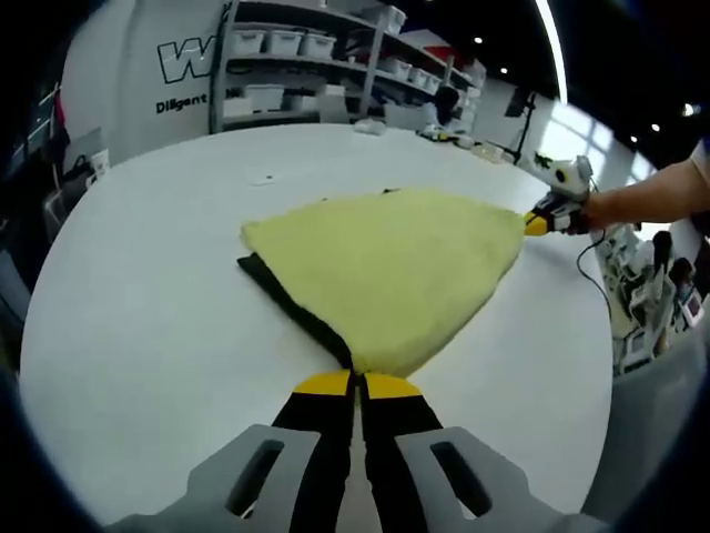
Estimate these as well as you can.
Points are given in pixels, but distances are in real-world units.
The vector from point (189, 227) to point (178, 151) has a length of 20.0 inches.
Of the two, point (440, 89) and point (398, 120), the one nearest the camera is point (398, 120).
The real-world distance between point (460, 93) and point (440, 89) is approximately 95.8 inches.
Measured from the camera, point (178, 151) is 18.8 inches away.
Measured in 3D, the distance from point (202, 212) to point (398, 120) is 56.5 inches.
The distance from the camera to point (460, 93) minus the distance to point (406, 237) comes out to 113.8 inches.
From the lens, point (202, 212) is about 9.8 inches away.
